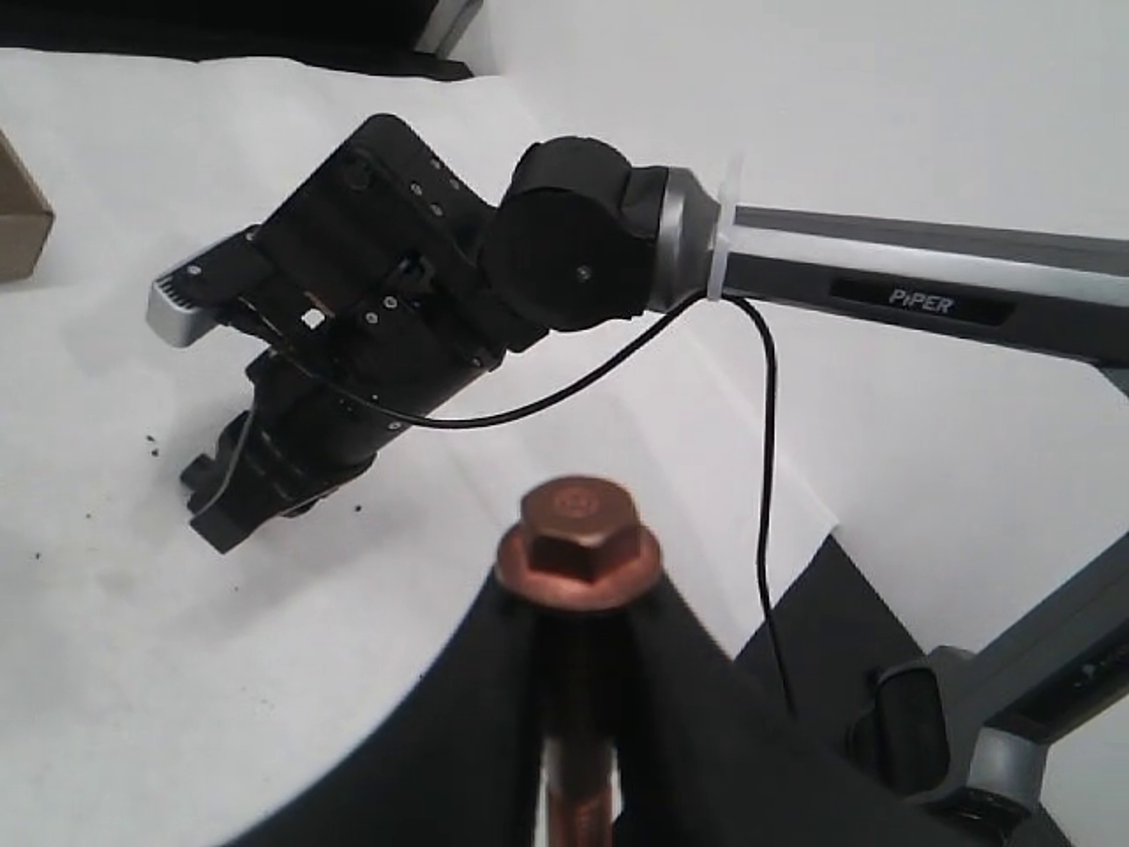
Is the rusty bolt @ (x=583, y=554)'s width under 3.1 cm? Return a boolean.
True
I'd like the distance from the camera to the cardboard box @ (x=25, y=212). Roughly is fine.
45 cm, roughly.
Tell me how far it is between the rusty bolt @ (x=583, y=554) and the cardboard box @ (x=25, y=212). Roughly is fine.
I'd say 46 cm.
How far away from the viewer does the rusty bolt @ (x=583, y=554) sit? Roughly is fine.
Roughly 10 cm from the viewpoint.
